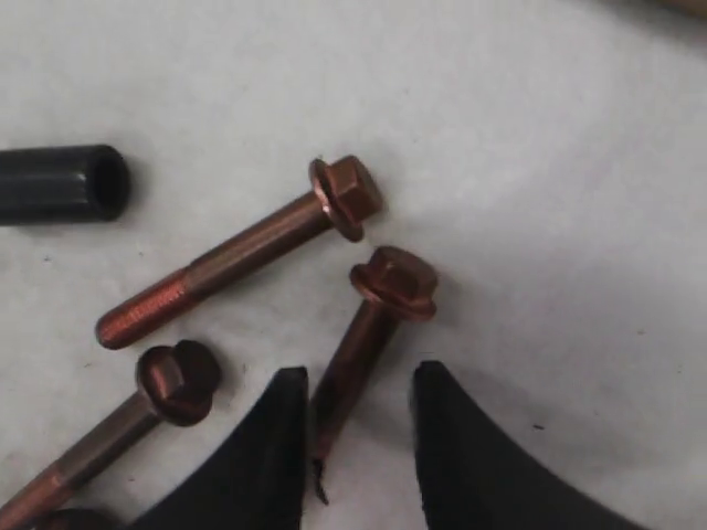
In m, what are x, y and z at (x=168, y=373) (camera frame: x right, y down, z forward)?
(-0.041, 0.029, 0.118)

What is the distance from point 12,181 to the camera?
0.11 meters

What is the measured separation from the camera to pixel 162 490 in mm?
135

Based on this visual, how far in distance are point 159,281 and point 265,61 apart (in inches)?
2.14

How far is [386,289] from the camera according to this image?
0.11 m

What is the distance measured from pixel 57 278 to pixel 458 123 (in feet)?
0.32

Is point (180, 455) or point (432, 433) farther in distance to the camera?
point (180, 455)

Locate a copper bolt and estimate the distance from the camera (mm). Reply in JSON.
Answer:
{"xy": [394, 283], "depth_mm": 113}

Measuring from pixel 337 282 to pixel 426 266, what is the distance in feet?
0.07

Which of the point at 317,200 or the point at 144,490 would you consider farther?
the point at 144,490

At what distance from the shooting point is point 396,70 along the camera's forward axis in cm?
11.4

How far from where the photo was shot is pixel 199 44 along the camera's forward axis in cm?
11.7

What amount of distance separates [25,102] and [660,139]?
0.448 ft

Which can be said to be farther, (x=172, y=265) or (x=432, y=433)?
(x=172, y=265)

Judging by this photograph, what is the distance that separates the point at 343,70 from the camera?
4.53 inches

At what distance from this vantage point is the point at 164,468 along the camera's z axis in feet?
0.44

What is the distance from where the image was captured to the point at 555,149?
114 millimetres

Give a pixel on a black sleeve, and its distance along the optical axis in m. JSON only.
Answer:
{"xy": [61, 182], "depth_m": 0.110}

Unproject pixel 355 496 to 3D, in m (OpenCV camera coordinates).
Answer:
(-0.001, 0.061, 0.131)
